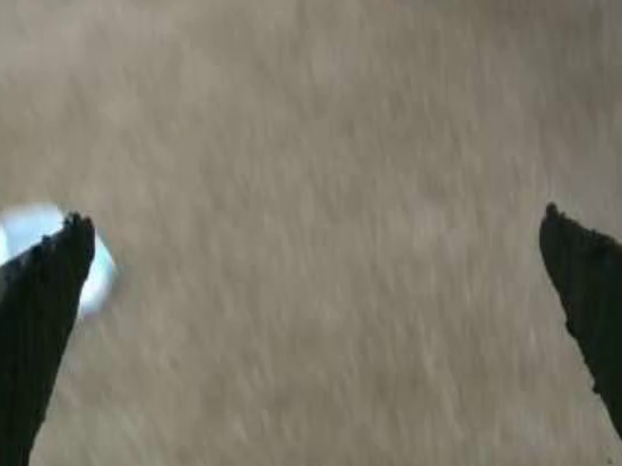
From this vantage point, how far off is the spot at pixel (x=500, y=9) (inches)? 21.9 in.
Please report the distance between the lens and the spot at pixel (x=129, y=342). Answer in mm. 379 mm.
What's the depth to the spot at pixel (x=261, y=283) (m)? 0.400 m.
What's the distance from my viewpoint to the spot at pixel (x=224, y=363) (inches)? 14.5 in.
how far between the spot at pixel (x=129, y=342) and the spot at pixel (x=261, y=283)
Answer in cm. 9.8 cm.
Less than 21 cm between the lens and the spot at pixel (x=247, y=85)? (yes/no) No.
